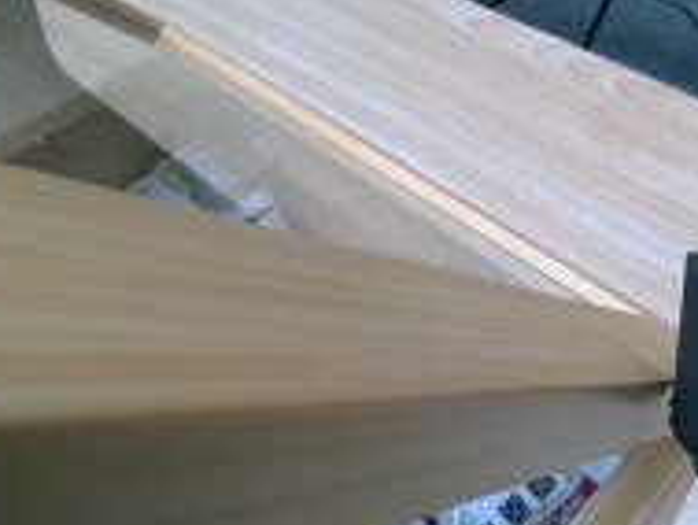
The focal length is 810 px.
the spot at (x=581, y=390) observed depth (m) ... 0.087
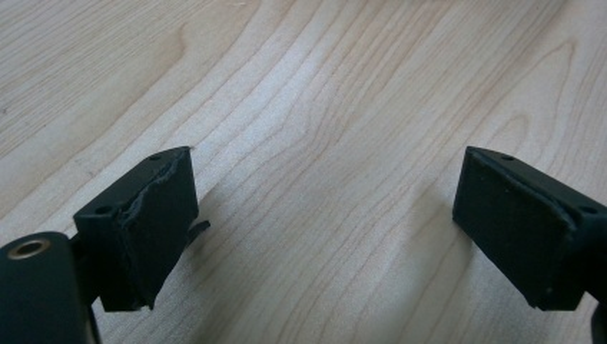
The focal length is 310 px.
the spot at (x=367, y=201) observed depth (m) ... 0.101
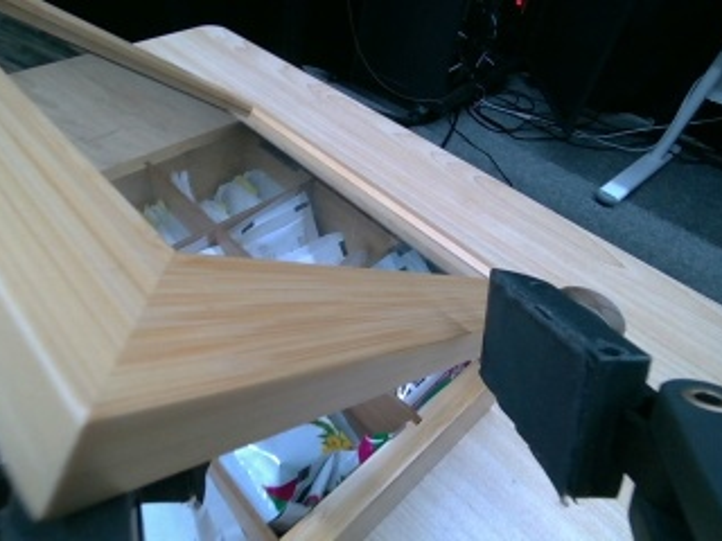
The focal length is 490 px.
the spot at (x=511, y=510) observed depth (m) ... 0.249
